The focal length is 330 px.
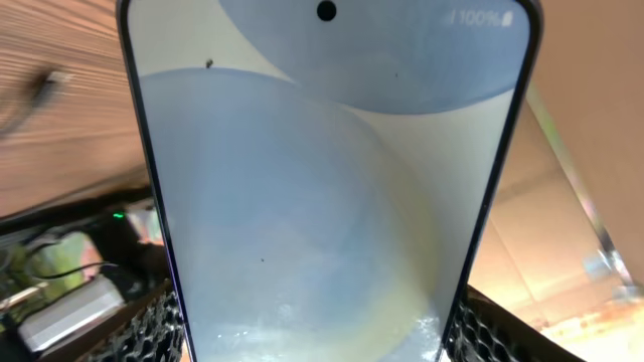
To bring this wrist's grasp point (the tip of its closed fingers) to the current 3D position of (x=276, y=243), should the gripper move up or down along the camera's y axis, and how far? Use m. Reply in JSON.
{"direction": "up", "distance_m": 0.019}

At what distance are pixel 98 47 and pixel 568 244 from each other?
108.3 cm

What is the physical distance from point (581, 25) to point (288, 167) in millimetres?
664

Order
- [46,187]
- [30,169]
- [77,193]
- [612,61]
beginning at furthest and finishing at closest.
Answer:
[612,61] → [77,193] → [46,187] → [30,169]

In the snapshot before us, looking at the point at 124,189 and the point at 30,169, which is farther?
the point at 124,189

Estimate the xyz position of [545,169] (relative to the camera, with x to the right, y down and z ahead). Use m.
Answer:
(0.586, -0.032, 0.853)

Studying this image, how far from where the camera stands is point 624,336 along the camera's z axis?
2.937 ft

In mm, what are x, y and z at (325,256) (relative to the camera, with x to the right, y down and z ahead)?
(1, 18, 79)

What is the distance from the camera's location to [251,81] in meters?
0.063

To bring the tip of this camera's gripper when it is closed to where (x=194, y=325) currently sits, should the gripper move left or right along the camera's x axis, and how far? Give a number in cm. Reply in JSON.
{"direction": "left", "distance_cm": 3.4}

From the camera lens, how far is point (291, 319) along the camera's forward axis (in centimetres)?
8.8

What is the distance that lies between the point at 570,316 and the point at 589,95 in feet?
2.159

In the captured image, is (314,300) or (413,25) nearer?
(413,25)

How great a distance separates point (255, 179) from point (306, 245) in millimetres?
20

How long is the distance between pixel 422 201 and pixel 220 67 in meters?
0.050

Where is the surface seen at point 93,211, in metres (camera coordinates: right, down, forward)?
(-0.324, 0.042, 0.456)

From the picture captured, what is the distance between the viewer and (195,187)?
72 millimetres

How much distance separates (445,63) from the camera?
60 millimetres

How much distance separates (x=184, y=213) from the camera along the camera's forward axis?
7.5cm

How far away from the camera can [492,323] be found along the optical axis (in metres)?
0.071

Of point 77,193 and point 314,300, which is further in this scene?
point 77,193

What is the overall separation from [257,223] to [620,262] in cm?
114.3

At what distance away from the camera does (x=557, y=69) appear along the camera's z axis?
25.38 inches

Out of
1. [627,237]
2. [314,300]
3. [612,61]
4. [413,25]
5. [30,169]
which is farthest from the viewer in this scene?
[627,237]

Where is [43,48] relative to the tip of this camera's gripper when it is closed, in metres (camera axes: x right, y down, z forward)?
(-0.147, -0.104, 0.077)

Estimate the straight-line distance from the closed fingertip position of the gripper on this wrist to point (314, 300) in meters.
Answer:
0.011

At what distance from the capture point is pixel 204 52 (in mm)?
61
